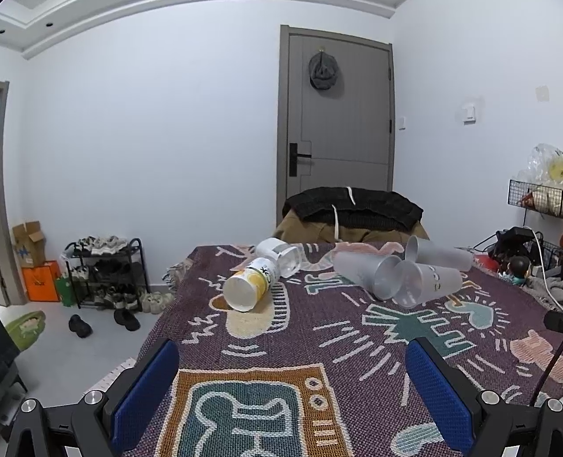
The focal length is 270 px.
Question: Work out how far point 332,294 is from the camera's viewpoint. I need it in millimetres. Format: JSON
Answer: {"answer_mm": 512}

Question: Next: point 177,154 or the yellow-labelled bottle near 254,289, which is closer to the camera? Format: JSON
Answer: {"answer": "yellow-labelled bottle near 254,289"}

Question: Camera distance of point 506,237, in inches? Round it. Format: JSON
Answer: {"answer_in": 24}

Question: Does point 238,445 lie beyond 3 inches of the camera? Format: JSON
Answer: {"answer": true}

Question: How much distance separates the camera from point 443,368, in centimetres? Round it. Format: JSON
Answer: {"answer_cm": 8}

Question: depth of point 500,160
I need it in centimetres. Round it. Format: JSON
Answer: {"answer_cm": 91}

